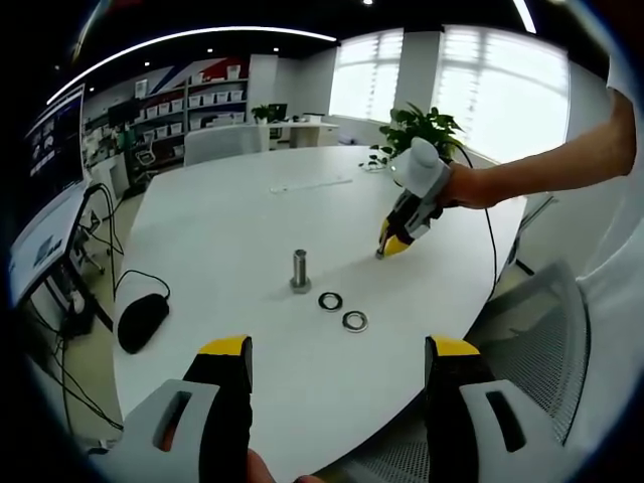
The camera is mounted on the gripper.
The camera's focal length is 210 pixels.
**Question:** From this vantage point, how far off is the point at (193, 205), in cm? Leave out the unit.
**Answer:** 51.3

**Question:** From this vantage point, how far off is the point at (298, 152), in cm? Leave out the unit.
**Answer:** 109.4

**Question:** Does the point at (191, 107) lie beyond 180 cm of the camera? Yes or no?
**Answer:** Yes

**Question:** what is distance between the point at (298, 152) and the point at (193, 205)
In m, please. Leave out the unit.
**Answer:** 0.736

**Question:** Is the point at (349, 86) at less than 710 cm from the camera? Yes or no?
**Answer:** Yes

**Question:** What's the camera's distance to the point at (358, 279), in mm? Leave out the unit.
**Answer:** 353

